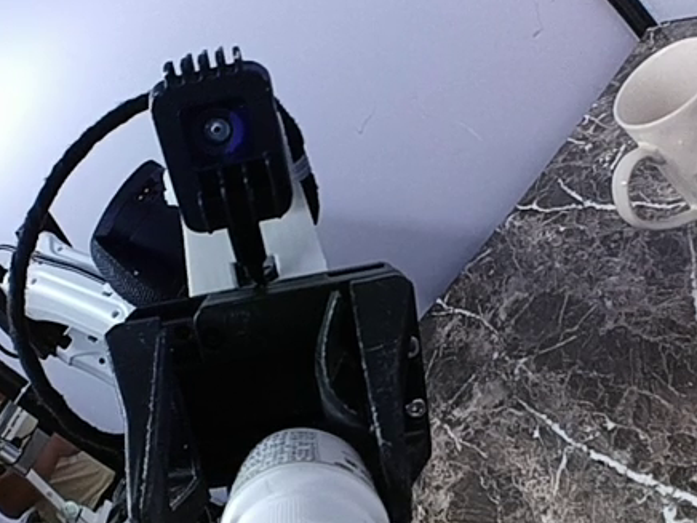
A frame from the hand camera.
Query: How far into the scene is the spot at pixel [79, 312], counting from the camera (millimeters)? Reply in plain English.
Result: 355 mm or so.
Query: i need the depth for the spot at pixel [10, 117]
Answer in millimeters. Reply in plain English.
Result: Roughly 601 mm.
Query: Camera distance of the spot at pixel [37, 55] (millimeters)? Reply in plain English.
Result: About 590 mm.
Query: So how far away from us is the spot at pixel [617, 186] in this picture (millimeters)? Reply in plain English.
Result: Looks like 335 mm.
Query: What depth would a depth sensor at the camera report for the spot at pixel [395, 459] (millimeters)? Reply in plain English.
Result: I'd say 123 mm.
Query: What depth would a depth sensor at the camera report for the spot at pixel [293, 479] (millimeters)? Reply in plain English.
Result: Somewhere near 92 mm.
Query: Estimate depth: the spot at pixel [223, 59]. Answer in millimeters. Reply in plain English.
Result: 148 mm.
